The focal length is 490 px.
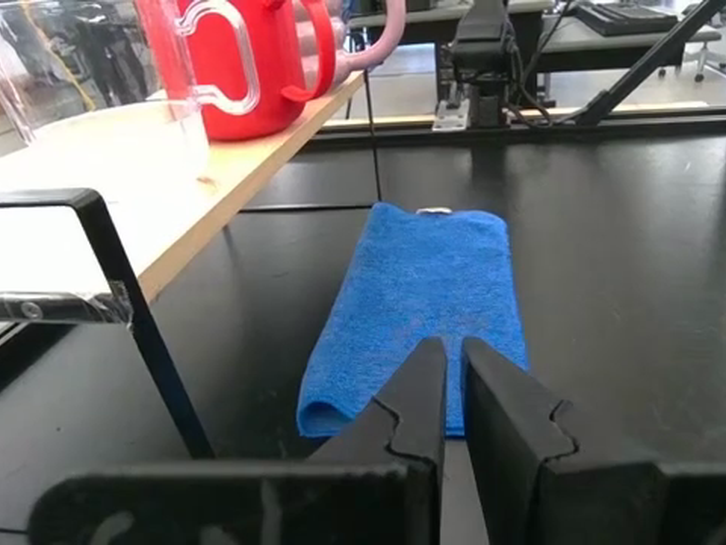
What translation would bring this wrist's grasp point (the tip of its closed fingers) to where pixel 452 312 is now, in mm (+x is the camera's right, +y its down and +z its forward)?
(48, 10, 256)

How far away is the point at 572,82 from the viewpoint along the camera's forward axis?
0.983m

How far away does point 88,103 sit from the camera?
186mm

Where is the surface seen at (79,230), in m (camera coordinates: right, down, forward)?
(-0.086, -0.013, 0.157)

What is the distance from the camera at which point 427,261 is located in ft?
1.421

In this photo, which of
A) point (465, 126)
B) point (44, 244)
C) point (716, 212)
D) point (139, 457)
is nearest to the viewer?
point (44, 244)

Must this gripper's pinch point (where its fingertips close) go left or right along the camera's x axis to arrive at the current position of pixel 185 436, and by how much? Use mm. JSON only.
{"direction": "left", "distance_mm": 92}

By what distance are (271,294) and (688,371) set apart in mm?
322

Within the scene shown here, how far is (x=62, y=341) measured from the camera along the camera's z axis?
0.422m

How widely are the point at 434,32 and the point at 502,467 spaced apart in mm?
1183

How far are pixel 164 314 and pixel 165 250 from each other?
26.3 cm

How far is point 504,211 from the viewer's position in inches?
19.95

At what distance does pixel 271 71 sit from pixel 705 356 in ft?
1.052

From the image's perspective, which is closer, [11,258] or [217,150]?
[11,258]

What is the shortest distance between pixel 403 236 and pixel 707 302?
0.261 metres

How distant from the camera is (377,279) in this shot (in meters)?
0.417

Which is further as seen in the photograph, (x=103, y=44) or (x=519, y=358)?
(x=519, y=358)

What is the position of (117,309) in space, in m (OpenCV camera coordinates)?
(-0.081, 0.012, 0.169)

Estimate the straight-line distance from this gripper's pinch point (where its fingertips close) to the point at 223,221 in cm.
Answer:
16.0

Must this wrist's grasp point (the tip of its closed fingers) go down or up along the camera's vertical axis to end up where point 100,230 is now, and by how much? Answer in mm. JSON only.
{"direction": "up", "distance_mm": 33}

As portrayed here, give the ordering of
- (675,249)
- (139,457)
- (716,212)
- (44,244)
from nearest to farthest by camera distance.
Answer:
(44,244) < (139,457) < (675,249) < (716,212)

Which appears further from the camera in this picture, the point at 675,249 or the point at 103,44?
the point at 675,249

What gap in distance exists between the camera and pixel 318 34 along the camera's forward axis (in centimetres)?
26.9

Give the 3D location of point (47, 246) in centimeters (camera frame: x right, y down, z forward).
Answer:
(-10.1, -0.8, 16.6)

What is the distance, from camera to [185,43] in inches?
8.10

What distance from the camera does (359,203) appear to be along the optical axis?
0.578 metres

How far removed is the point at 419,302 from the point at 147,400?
20.4 centimetres
